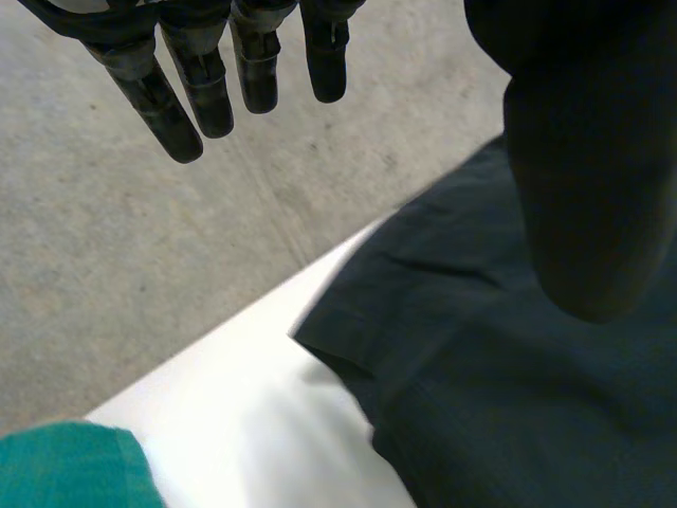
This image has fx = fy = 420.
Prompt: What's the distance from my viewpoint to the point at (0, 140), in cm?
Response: Approx. 45.1 centimeters

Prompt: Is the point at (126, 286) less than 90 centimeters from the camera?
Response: Yes

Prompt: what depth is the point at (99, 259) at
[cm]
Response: Approx. 50.7 centimeters

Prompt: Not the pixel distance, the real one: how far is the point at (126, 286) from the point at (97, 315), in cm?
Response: Approx. 4.9 centimeters

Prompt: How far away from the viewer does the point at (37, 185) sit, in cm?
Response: Approx. 47.0 centimeters

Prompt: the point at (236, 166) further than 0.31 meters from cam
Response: Yes

